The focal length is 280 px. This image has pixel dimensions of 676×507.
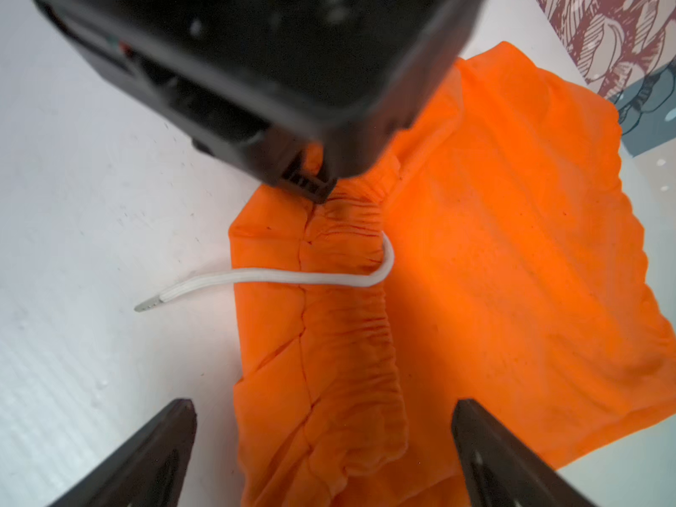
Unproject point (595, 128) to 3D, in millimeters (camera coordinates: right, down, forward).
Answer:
(290, -133, 339)

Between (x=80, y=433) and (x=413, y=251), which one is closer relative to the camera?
(x=80, y=433)

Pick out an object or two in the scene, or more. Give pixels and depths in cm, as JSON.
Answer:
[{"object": "white drawstring", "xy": [268, 277], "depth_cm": 13.9}, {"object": "gathered waistband", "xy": [346, 307], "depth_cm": 14.3}]

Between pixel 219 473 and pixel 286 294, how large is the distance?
0.080 meters

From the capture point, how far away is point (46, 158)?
0.120 metres

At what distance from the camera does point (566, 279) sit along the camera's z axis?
10.46 inches

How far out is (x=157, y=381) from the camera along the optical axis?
12.2cm

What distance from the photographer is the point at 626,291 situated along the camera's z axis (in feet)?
1.013

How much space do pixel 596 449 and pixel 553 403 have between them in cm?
7.5

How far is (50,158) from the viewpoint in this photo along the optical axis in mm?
121

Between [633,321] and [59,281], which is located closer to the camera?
[59,281]

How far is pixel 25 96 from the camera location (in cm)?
12.1

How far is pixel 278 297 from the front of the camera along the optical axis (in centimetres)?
14.0

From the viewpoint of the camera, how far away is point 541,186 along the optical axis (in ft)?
0.933

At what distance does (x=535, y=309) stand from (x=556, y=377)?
0.048 meters

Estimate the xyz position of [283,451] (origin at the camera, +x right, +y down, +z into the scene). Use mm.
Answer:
(-23, 79, 120)

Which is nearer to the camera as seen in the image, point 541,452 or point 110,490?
point 110,490

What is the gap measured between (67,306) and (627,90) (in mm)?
634
